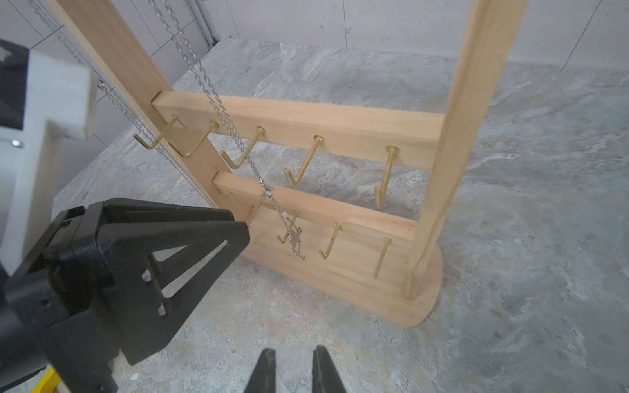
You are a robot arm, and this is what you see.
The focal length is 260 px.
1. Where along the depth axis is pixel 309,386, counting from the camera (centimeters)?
Estimated at 23.7 centimeters.
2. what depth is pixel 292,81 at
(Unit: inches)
Close to 19.7 inches.
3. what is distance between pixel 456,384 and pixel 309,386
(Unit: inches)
Close to 4.9 inches.
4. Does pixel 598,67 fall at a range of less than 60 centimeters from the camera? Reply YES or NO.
YES
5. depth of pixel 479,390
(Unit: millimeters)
Estimated at 216 millimeters.
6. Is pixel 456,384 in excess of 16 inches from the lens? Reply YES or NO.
NO
